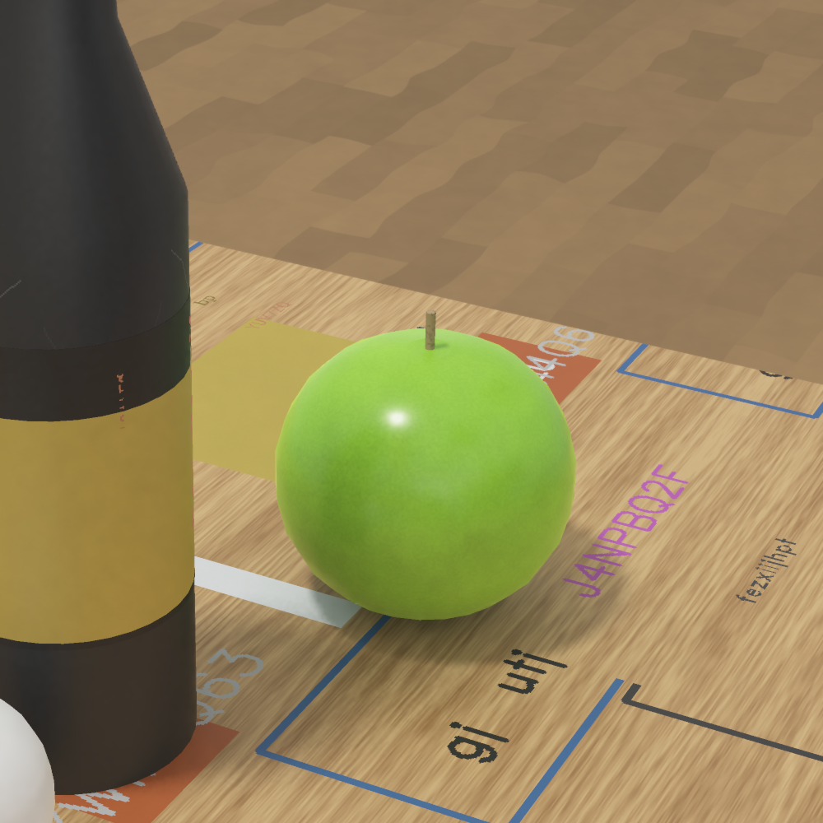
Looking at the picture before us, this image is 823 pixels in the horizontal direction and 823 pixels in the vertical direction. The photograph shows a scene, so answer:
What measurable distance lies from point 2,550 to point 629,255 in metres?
1.887

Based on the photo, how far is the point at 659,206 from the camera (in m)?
2.479

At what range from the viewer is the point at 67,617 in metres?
0.513

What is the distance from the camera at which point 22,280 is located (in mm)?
475

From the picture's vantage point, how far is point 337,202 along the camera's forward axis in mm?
2461

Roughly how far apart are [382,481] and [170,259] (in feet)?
0.324

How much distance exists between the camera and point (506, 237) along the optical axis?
7.844 feet

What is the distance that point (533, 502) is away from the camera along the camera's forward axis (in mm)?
575

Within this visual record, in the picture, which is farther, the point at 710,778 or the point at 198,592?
the point at 198,592

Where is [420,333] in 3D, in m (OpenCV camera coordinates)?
(0.002, -0.020, 0.596)

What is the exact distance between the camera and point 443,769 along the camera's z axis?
21.58 inches

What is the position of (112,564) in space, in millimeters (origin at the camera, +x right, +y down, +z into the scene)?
(-66, 34, 511)

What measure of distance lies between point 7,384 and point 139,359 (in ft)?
0.093

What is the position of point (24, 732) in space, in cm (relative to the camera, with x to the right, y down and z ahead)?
(-8.2, 6.8, 48.6)

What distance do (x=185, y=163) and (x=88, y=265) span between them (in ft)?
6.880

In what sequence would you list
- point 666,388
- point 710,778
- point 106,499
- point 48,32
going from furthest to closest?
1. point 666,388
2. point 710,778
3. point 106,499
4. point 48,32

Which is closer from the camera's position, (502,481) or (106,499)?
(106,499)

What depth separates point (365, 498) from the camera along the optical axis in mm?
567

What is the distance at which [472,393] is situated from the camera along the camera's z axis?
22.56 inches

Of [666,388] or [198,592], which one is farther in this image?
[666,388]

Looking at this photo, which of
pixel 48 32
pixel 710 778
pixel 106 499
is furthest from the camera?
pixel 710 778

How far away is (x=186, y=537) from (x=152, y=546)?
0.014 metres

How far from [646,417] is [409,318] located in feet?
0.329
